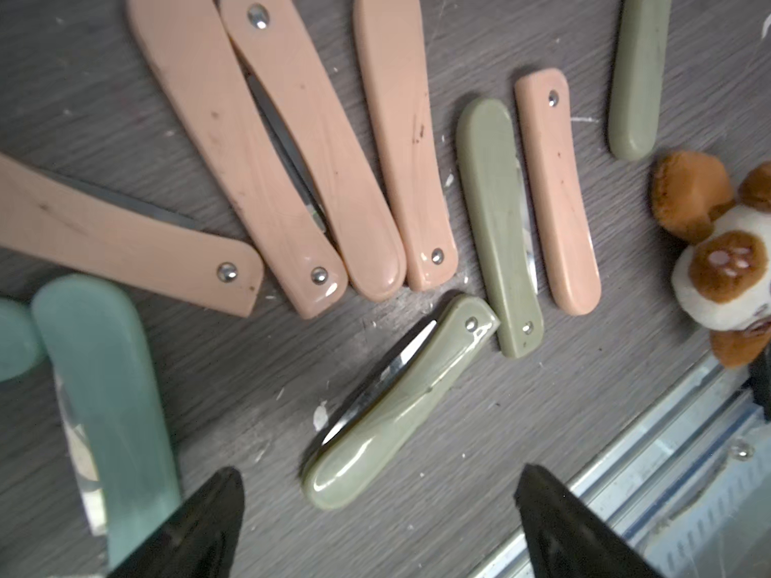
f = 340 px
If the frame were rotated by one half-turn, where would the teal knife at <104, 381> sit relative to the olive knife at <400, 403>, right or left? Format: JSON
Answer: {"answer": "right"}
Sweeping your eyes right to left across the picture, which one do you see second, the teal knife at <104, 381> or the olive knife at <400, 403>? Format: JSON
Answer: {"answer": "the teal knife"}
